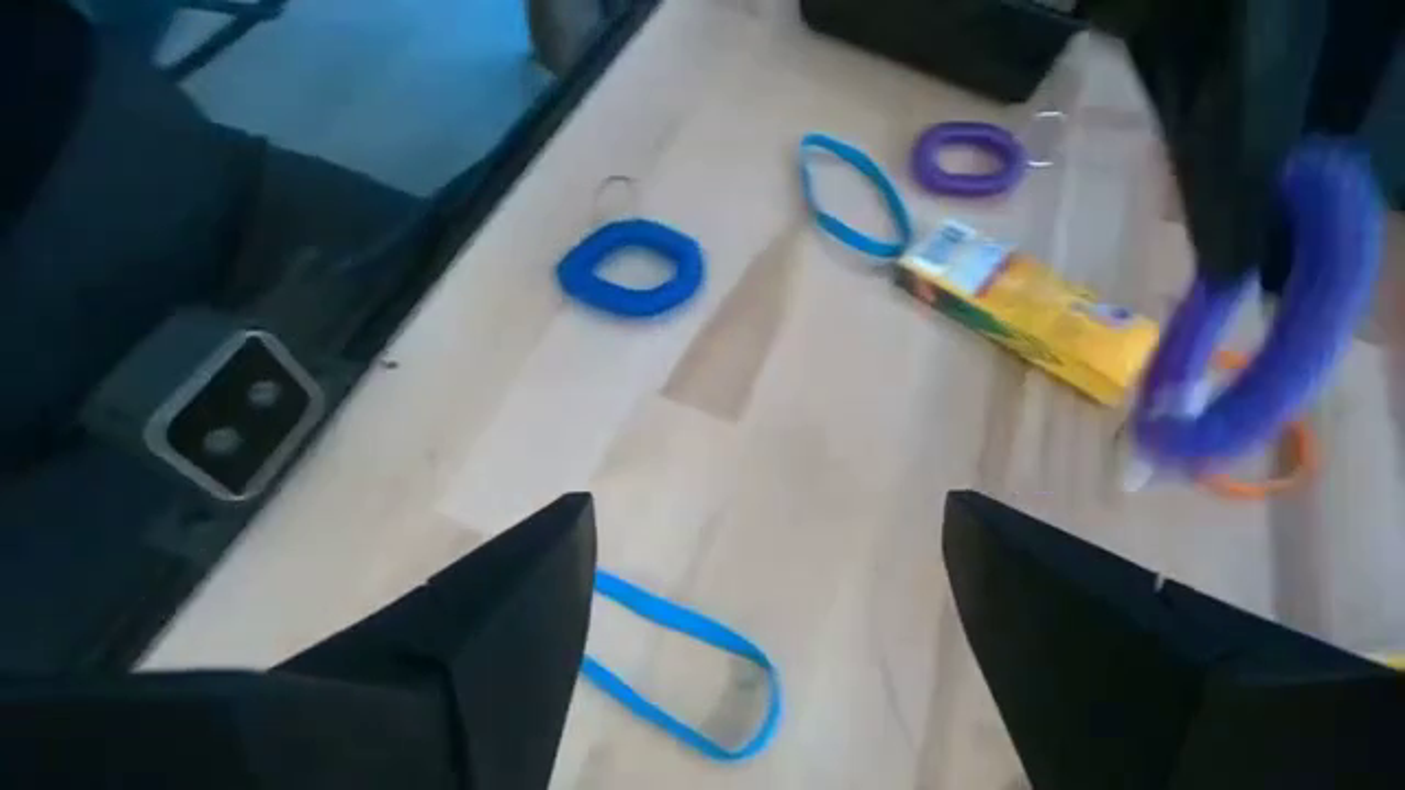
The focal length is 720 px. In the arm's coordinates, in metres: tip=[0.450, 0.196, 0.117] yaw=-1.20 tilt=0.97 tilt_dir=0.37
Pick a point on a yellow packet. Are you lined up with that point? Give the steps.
Yellow packet: pixel (982, 281)
Going straight down, the gripper lands at: (753, 696)
Error right in the picture ≈ 0.091 m
Error up in the picture ≈ 0.148 m
Picture right, in the arm's axes = (cos(yaw), sin(yaw)) = (cos(-1.20), sin(-1.20)) = (0.362, -0.932)
Picture up, in the arm's axes = (-sin(yaw), cos(yaw)) = (0.932, 0.362)
Move = error right × picture right + error up × picture up = 0.091 × (0.362, -0.932) + 0.148 × (0.932, 0.362) = (0.171, -0.031) m
Goal = tip + move = (0.450, 0.196) + (0.171, -0.031) = (0.621, 0.165) m
Distance to move = √(0.171² + (-0.031)²) = 0.174 m
Lined up (within 0.02 m)? 0.174 ≥ 0.02, so no
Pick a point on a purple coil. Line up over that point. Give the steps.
Purple coil: pixel (1333, 205)
Going straight down, the gripper lands at: (753, 696)
Error right in the picture ≈ 0.093 m
Error up in the picture ≈ 0.048 m
Picture right, in the arm's axes = (cos(yaw), sin(yaw)) = (cos(-1.20), sin(-1.20)) = (0.362, -0.932)
Picture up, in the arm's axes = (-sin(yaw), cos(yaw)) = (0.932, 0.362)
Move = error right × picture right + error up × picture up = 0.093 × (0.362, -0.932) + 0.048 × (0.932, 0.362) = (0.078, -0.069) m
Goal = tip + move = (0.450, 0.196) + (0.078, -0.069) = (0.528, 0.127) m
Distance to move = √(0.078² + (-0.069)²) = 0.104 m
Lined up before the move (within 0.02 m)? 0.104 ≥ 0.02, so no
